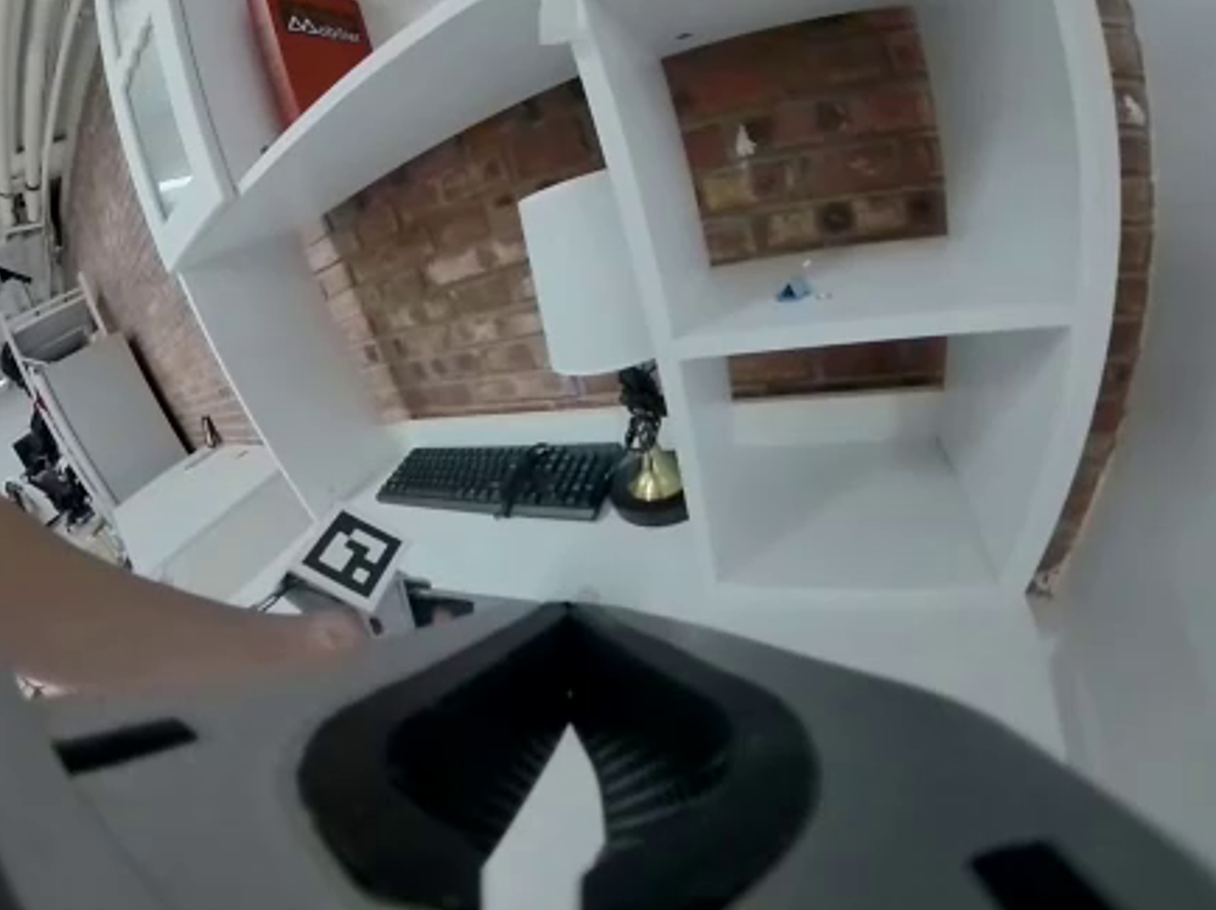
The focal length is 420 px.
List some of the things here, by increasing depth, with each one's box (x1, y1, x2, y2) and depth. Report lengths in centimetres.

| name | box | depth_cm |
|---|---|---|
| table lamp | [518, 171, 686, 526] | 36.2 |
| black keyboard | [378, 445, 625, 521] | 56.3 |

